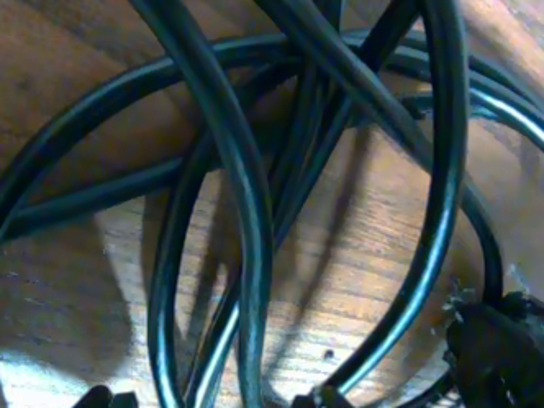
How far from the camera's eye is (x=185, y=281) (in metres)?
0.10

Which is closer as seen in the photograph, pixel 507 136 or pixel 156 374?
pixel 156 374

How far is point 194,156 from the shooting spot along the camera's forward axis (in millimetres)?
87

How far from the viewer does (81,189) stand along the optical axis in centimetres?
8.2

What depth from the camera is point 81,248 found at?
0.09 m

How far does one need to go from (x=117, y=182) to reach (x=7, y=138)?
0.02 meters

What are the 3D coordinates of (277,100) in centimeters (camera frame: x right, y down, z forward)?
(0.1, -1.8, 9.5)

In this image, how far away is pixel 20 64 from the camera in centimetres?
7.3

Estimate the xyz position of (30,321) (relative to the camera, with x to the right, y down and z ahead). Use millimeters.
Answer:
(-42, 20, 87)

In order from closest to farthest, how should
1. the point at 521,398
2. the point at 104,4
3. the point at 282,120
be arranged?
the point at 104,4 → the point at 282,120 → the point at 521,398

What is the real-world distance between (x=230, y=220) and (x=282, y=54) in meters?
0.03

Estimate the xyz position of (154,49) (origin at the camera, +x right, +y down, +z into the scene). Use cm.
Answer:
(-1.8, -2.4, 8.2)

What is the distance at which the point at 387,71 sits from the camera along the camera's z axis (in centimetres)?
10.4

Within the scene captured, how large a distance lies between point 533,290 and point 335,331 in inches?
2.73

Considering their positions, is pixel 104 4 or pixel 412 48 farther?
pixel 412 48

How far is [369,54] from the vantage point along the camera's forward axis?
0.293 ft

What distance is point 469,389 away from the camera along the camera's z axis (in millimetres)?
134

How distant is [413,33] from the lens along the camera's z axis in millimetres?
102

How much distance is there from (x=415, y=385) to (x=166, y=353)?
0.09 metres

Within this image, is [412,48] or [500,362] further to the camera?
[500,362]

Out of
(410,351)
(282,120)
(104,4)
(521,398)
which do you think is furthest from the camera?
(410,351)

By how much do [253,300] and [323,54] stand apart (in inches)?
1.59
